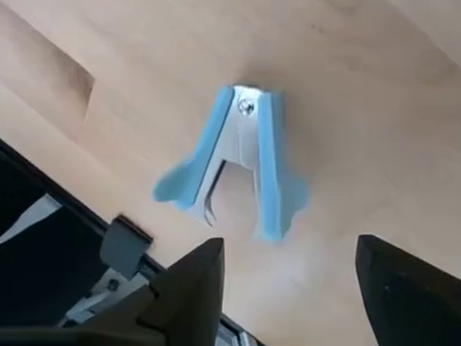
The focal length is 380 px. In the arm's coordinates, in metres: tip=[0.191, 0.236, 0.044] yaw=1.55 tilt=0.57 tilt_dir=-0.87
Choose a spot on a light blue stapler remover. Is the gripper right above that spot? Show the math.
Light blue stapler remover: pixel (242, 139)
Spot straight below the gripper: (331, 169)
Offset right in the picture ≈ -0.028 m
Offset up in the picture ≈ 0.014 m
Picture right, in the arm's axes = (cos(yaw), sin(yaw)) = (cos(1.55), sin(1.55)) = (0.021, 1.000)
Picture up, in the arm's axes = (-sin(yaw), cos(yaw)) = (-1.000, 0.021)
Move = offset right * picture right + offset up * picture up = -0.028 * (0.021, 1.000) + 0.014 * (-1.000, 0.021) = (-0.015, -0.028) m
Goal = tip + move = (0.191, 0.236) + (-0.015, -0.028) = (0.176, 0.208) m
Length of the move = sqrt((-0.015)^2 + (-0.028)^2) = 0.032 m
Lined up (within 0.02 m)? 0.032 >= 0.02, so no
